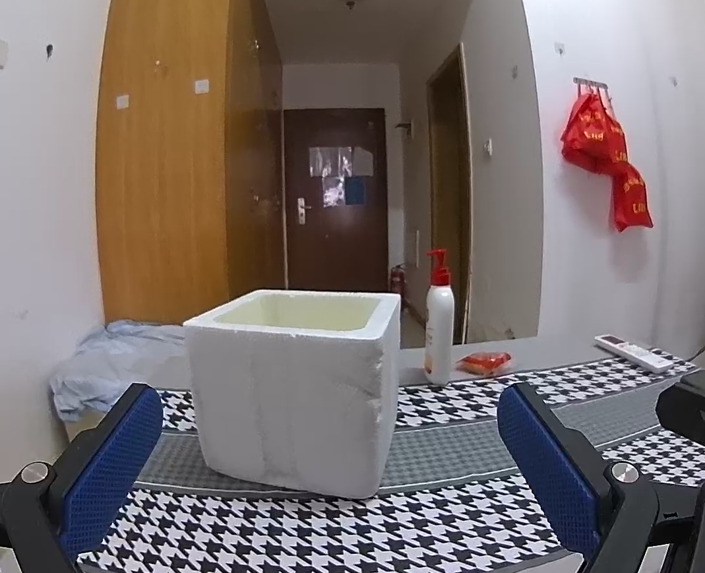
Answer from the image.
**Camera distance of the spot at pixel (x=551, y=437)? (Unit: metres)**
about 0.086 metres

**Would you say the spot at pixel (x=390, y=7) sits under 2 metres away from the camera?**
no

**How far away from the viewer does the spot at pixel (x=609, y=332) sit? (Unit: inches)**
about 63.9 inches

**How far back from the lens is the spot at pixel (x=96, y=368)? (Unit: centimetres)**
about 116.7 centimetres

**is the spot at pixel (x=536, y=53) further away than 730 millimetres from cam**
yes

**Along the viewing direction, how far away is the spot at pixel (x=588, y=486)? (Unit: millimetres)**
about 68 millimetres

